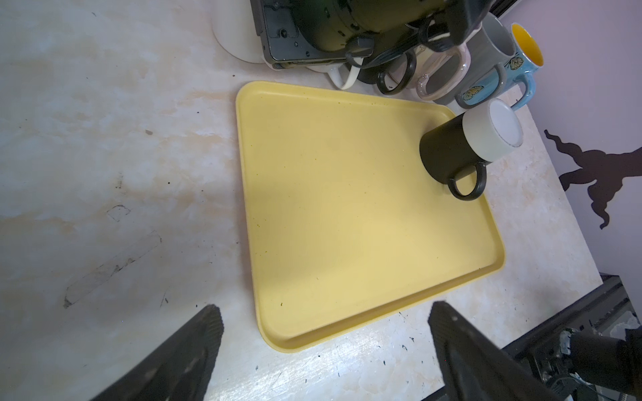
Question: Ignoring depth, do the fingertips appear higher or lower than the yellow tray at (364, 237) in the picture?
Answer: lower

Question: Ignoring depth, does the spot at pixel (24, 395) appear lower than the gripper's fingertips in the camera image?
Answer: yes

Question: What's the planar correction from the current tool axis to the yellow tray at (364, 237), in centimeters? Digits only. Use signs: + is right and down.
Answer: 5.1, 8.2

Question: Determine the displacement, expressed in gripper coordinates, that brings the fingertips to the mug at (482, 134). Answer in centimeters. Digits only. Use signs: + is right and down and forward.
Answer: 20.1, -2.1, 21.7

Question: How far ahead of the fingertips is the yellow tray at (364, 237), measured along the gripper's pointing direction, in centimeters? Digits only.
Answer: 15.9

